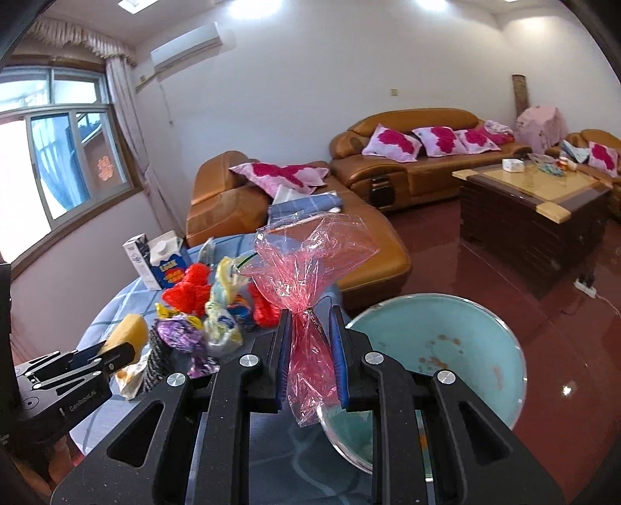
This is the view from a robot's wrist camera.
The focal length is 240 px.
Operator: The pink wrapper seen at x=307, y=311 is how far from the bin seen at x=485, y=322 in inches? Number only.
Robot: 9.1
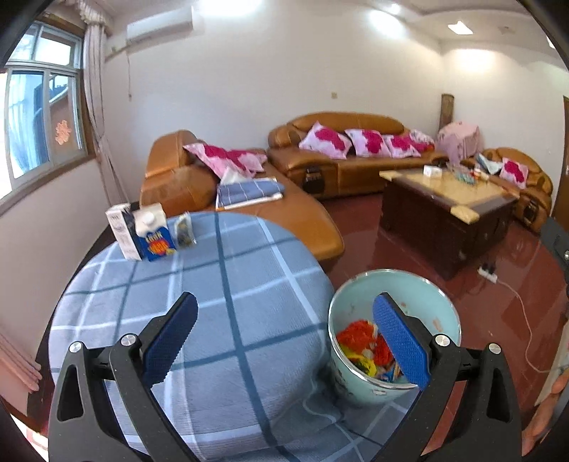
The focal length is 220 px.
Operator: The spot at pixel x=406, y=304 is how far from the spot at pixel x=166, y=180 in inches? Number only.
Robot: 49.8
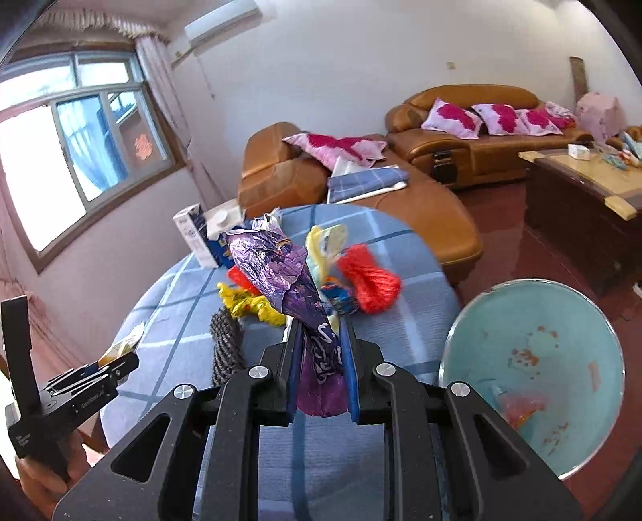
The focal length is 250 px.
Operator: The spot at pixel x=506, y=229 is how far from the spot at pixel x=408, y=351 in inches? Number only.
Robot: 56.8
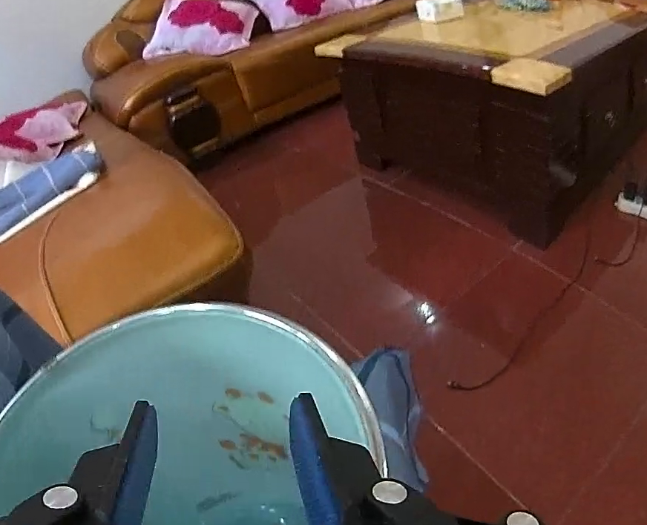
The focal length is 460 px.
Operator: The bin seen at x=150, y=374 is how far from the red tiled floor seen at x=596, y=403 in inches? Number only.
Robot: 32.3
